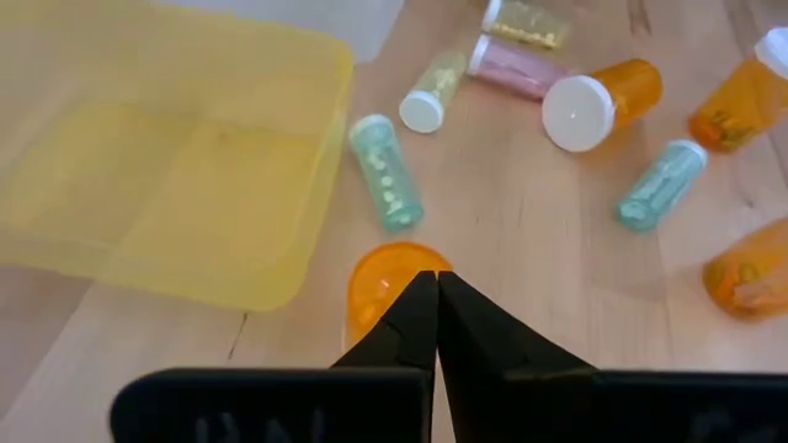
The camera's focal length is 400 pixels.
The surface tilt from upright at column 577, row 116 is 6 degrees.
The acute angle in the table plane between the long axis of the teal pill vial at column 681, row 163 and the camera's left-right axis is 47 degrees.
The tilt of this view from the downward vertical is 31 degrees.
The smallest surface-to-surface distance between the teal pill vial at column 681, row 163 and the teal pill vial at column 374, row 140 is 11.9 cm.
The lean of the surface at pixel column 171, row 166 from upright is 90 degrees.
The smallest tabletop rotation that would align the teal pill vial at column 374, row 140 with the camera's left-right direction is 67 degrees.
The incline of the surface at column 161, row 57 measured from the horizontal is 86 degrees.
